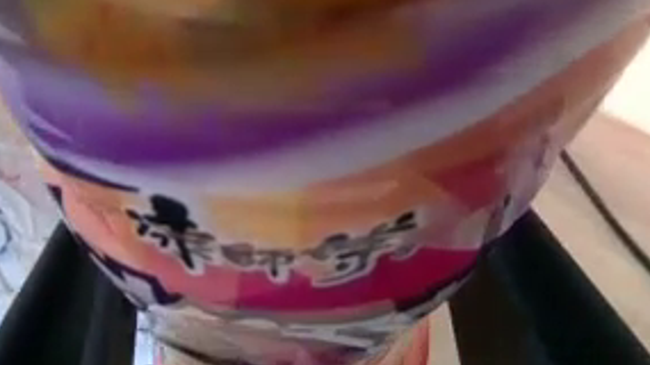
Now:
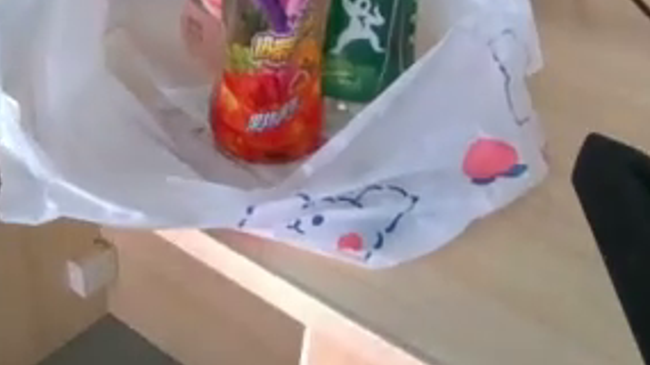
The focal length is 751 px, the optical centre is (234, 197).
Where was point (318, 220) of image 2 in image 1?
hidden
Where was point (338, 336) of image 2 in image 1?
out of view
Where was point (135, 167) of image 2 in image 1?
out of view
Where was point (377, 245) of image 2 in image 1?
out of view
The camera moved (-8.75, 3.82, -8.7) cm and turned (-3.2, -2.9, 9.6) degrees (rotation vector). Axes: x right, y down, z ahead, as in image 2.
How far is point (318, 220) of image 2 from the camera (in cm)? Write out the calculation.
In image 1: hidden, so can't triangulate
Estimated depth ≈ 34.4 cm
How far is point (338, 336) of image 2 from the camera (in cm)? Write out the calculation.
In image 1: out of view, so can't triangulate
Estimated depth ≈ 33.3 cm
